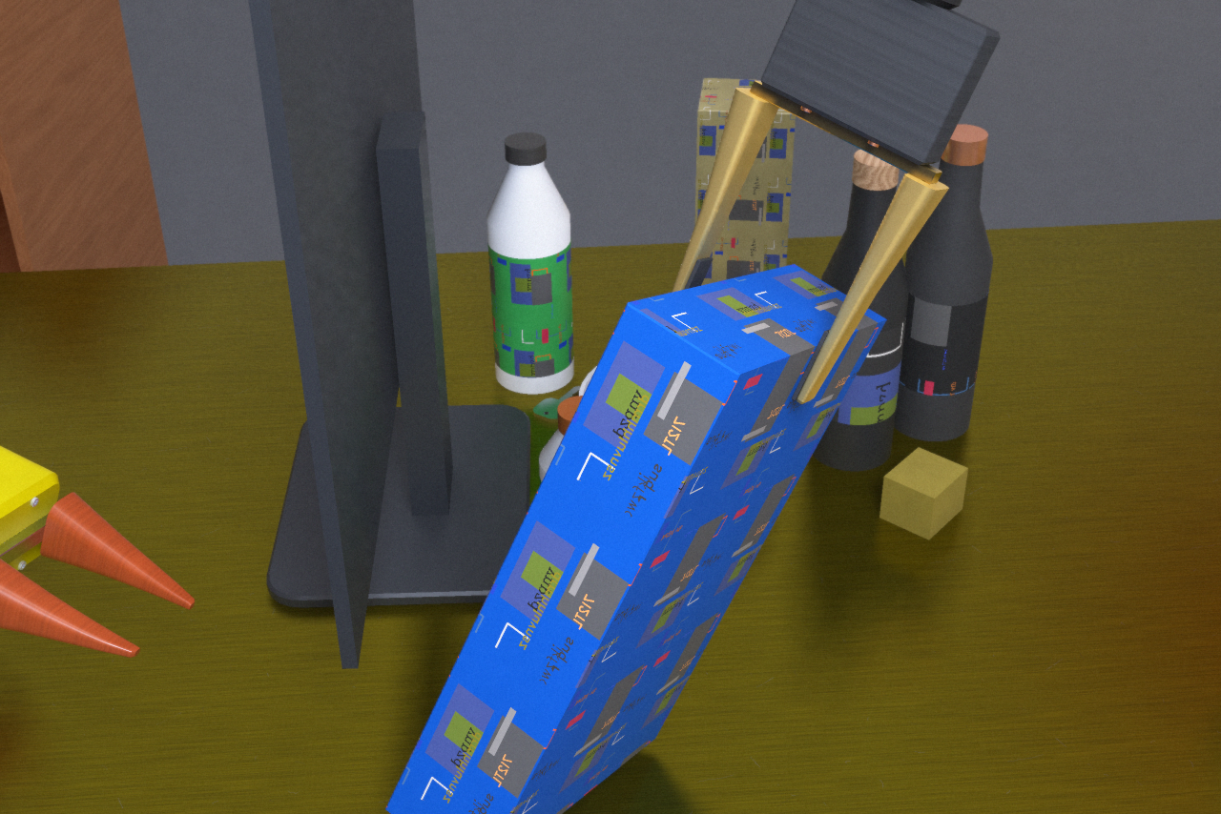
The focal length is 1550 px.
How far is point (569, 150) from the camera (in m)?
3.34
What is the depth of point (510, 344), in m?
1.18
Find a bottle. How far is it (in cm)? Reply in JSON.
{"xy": [946, 299], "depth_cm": 107.6}
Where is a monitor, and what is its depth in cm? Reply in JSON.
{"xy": [373, 333], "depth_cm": 88.5}
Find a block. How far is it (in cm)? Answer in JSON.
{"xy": [923, 493], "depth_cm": 103.0}
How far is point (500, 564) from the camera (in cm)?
101.1
